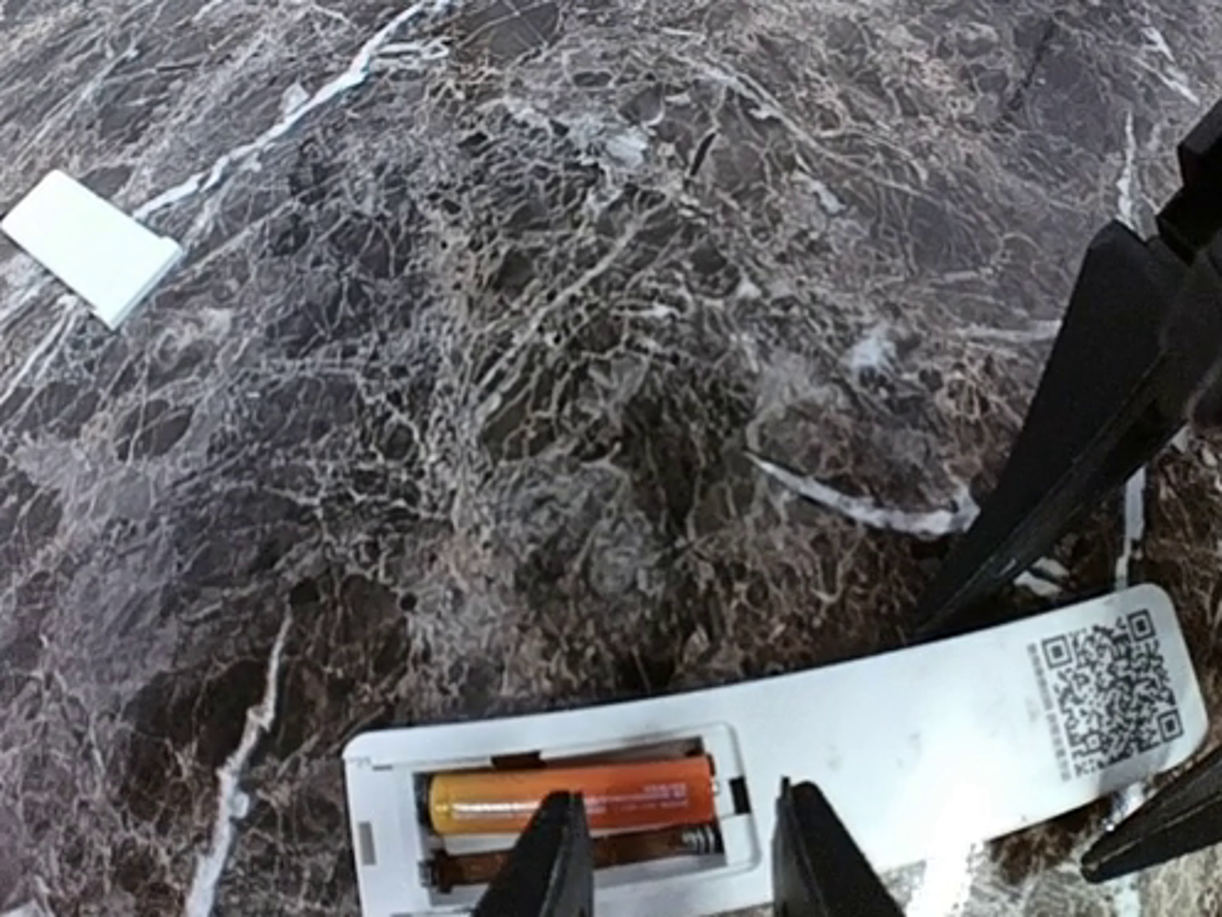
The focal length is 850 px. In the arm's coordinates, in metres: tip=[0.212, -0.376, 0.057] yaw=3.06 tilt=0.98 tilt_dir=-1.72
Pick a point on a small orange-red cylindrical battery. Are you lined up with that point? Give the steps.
Small orange-red cylindrical battery: at (639, 794)
Going straight down, the gripper lands at: (668, 826)
Offset right in the picture: about -0.004 m
Offset up in the picture: about 0.005 m
Picture right, in the arm's axes = (cos(yaw), sin(yaw)) = (cos(3.06), sin(3.06)) = (-0.997, 0.082)
Picture up, in the arm's axes = (-sin(yaw), cos(yaw)) = (-0.082, -0.997)
Move = offset right * picture right + offset up * picture up = -0.004 * (-0.997, 0.082) + 0.005 * (-0.082, -0.997) = (0.004, -0.005) m
New position = tip + move = (0.212, -0.376) + (0.004, -0.005) = (0.216, -0.381) m
Length of the move = sqrt(0.004^2 + (-0.005)^2) = 0.006 m
Lined up (within 0.02 m)? 0.006 < 0.02, so yes
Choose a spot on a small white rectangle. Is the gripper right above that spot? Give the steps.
Small white rectangle: at (107, 257)
Going straight down, the gripper lands at: (668, 826)
Offset right in the picture: about -0.138 m
Offset up in the picture: about 0.117 m
Picture right, in the arm's axes = (cos(yaw), sin(yaw)) = (cos(3.06), sin(3.06)) = (-0.997, 0.082)
Picture up, in the arm's axes = (-sin(yaw), cos(yaw)) = (-0.082, -0.997)
Move = offset right * picture right + offset up * picture up = -0.138 * (-0.997, 0.082) + 0.117 * (-0.082, -0.997) = (0.128, -0.128) m
New position = tip + move = (0.212, -0.376) + (0.128, -0.128) = (0.340, -0.504) m
Length of the move = sqrt(0.128^2 + (-0.128)^2) = 0.181 m
Lined up (within 0.02 m)? 0.181 >= 0.02, so no
